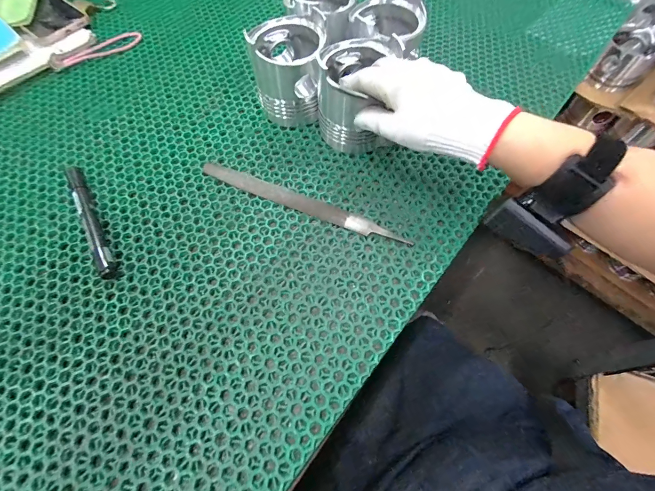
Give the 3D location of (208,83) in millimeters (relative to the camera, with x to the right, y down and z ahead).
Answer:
(-159, -216, 434)

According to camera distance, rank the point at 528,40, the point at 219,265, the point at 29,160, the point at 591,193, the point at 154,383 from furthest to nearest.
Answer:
the point at 528,40, the point at 29,160, the point at 219,265, the point at 154,383, the point at 591,193

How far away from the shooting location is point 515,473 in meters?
0.29

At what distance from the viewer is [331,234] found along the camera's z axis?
336 mm

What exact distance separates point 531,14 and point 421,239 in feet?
1.45

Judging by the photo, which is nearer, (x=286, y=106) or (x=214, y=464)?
(x=214, y=464)

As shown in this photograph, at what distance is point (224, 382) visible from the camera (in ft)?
0.90

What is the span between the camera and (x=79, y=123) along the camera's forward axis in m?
0.40

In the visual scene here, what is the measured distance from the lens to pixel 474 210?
34.6cm

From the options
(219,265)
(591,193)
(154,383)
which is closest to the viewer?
(591,193)

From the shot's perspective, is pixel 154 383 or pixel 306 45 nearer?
pixel 154 383

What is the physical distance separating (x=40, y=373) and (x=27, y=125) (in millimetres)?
311

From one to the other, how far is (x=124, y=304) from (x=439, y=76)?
35.3 centimetres

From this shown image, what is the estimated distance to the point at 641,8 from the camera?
62.0cm

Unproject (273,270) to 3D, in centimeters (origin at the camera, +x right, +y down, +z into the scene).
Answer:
(-5.3, 2.5, 31.8)

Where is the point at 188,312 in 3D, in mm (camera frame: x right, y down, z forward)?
(-128, 62, 300)

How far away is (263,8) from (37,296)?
0.49m

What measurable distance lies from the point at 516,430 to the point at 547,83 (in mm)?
437

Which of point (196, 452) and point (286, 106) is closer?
point (196, 452)

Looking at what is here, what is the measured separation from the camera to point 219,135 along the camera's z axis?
39.3 cm

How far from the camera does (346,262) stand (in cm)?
32.3

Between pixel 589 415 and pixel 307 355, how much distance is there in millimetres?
759

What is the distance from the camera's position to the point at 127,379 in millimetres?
274
